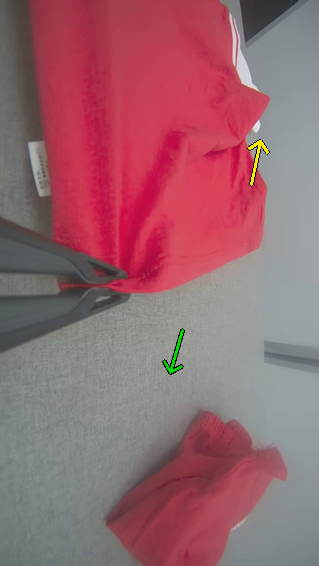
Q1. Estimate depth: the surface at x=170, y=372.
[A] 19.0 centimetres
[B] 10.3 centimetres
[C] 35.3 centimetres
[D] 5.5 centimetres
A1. A

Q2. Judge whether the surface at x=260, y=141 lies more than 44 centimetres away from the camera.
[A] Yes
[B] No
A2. A

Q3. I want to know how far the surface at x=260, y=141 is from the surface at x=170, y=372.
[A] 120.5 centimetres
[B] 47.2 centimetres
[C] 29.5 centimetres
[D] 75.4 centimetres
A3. D

